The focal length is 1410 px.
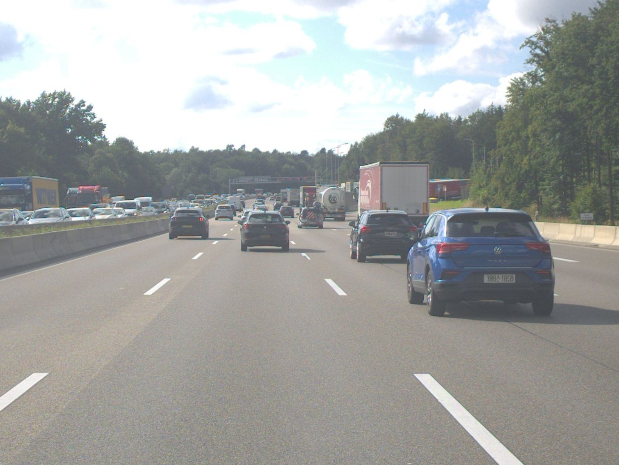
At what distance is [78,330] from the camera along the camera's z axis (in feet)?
58.4

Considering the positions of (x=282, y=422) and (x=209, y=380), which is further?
(x=209, y=380)

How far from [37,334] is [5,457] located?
8.52 meters

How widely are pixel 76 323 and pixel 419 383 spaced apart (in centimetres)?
742

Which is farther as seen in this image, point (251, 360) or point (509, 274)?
point (509, 274)

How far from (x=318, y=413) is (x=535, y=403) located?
187 cm

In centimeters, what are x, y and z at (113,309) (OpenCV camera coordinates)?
(-299, 116, 2139)

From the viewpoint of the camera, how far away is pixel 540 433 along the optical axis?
31.9 ft

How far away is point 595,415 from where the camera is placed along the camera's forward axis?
10.5 m

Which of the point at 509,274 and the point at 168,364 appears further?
the point at 509,274

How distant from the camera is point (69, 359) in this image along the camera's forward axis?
14262 mm

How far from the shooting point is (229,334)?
17.2 metres

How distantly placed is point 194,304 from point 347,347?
7265 millimetres

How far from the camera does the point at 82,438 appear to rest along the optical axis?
9.44 metres

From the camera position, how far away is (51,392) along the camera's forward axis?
38.4ft

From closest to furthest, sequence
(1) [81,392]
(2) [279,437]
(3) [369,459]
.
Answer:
1. (3) [369,459]
2. (2) [279,437]
3. (1) [81,392]

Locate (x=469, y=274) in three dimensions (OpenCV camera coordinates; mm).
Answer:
(2086, 540, 18330)

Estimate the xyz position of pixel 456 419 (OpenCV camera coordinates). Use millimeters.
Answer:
(1092, 1375, 10439)

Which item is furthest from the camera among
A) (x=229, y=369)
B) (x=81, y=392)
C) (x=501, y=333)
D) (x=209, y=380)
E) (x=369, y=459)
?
(x=501, y=333)

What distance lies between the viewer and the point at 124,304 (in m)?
22.5

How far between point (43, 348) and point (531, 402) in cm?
618

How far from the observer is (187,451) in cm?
889

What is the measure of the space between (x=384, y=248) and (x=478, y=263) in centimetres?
2050
